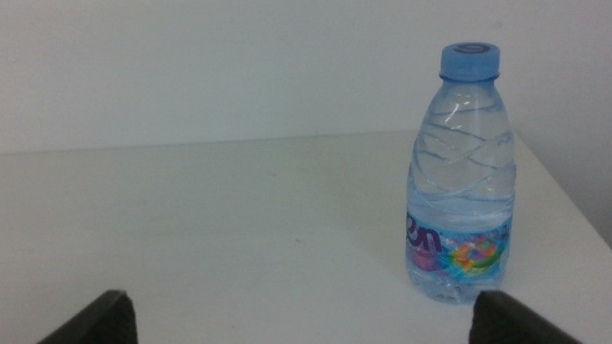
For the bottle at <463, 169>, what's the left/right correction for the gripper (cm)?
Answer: right 11
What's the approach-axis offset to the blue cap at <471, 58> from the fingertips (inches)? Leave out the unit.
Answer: 9
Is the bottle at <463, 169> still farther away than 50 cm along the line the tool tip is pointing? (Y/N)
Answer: N
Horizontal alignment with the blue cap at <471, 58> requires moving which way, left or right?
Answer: right
